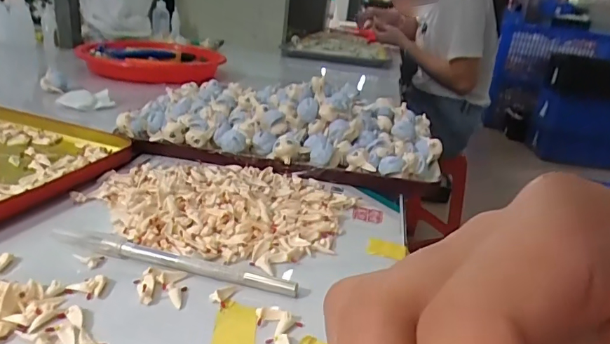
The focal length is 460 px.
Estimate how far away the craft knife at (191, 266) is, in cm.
26.0
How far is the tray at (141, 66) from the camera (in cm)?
76.6
